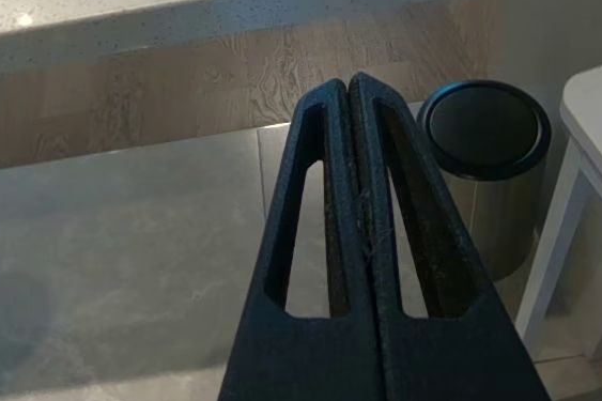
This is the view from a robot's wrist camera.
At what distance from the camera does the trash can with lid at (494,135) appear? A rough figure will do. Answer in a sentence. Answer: In camera coordinates, the trash can with lid at (494,135) has a depth of 1041 millimeters.
